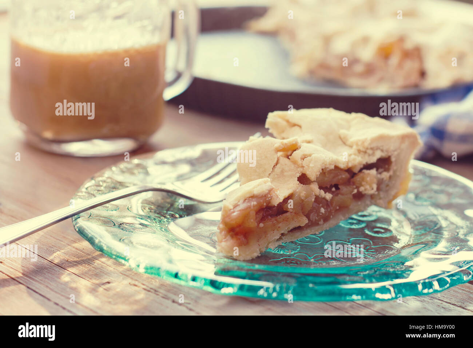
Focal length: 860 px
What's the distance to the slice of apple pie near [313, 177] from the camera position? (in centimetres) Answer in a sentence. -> The estimated depth of the slice of apple pie near [313, 177] from the camera is 40.8 centimetres.
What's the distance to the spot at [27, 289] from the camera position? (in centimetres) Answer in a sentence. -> The estimated depth of the spot at [27, 289] from the camera is 36.3 centimetres.
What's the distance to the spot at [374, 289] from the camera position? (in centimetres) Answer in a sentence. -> The estimated depth of the spot at [374, 289] from the camera is 34.1 centimetres.
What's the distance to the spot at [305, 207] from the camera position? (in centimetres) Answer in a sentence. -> The estimated depth of the spot at [305, 207] from the camera is 40.9 centimetres.
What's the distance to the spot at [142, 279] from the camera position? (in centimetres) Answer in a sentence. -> The estimated depth of the spot at [142, 279] from the camera is 37.4 centimetres.
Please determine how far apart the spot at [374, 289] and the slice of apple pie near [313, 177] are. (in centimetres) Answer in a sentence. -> The actual distance between the spot at [374, 289] and the slice of apple pie near [313, 177] is close to 8.2 centimetres.
